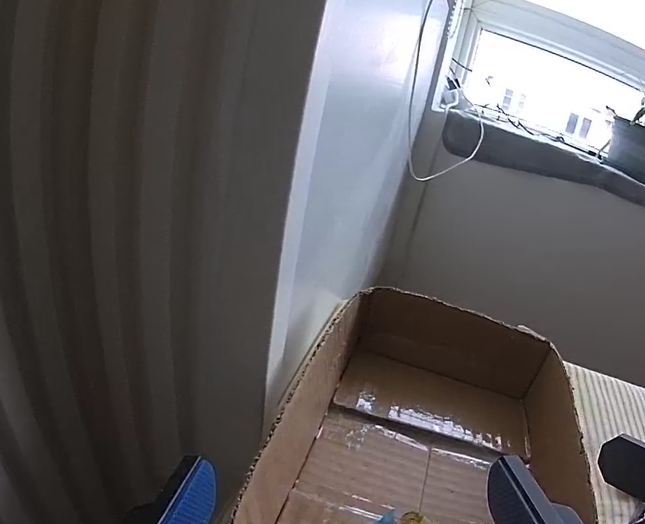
3D dist the spot at pixel column 531, row 117 to the spot at pixel column 309, row 479 = 1481 mm
the spot at pixel column 309, row 479 observed depth = 242 mm
the spot at pixel column 469, row 305 vs the spot at pixel column 96, row 247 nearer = the spot at pixel column 96, row 247
estimated 3D distance, the spot at pixel column 96, row 247 to the spot at pixel column 469, row 305 = 752 mm
direct distance the spot at pixel column 96, row 522–the spot at pixel column 512, row 38 = 1633 mm
depth reading for the spot at pixel column 531, row 117 = 1371 mm
nearer of the spot at pixel column 312, row 158 and the spot at pixel column 96, row 522 = the spot at pixel column 312, row 158
